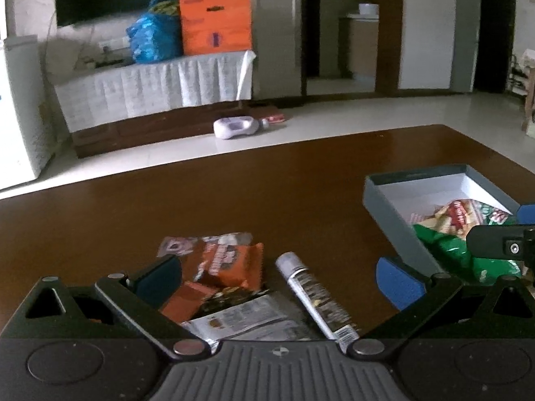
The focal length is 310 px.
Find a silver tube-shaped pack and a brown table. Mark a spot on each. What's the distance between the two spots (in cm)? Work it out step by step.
Silver tube-shaped pack: at (315, 296), depth: about 22.9 cm
Brown table: at (233, 190), depth: about 40.6 cm
Difference in the image plane: about 12.0 cm
Depth difference = 40.6 - 22.9 = 17.7 cm
Distance = sqrt(difference in the image plane^2 + depth difference^2) = sqrt(12.0^2 + 17.7^2) = 21.4 cm
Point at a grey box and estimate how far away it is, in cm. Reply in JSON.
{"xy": [416, 177], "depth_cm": 36.2}
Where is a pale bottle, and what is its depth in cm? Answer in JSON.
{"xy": [237, 126], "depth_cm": 178.1}
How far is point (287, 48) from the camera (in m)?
2.183
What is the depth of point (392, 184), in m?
0.356
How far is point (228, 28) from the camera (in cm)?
160.2
